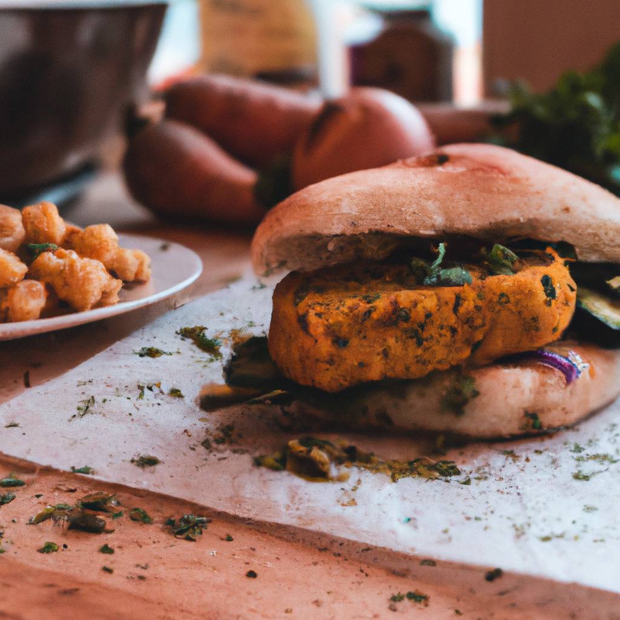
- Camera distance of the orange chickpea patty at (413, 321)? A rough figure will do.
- About 37 cm
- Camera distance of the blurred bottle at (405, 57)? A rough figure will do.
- About 97 cm
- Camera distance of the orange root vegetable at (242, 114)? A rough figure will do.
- About 70 cm
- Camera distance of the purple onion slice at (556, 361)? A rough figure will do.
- About 39 cm
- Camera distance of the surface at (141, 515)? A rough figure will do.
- About 35 cm
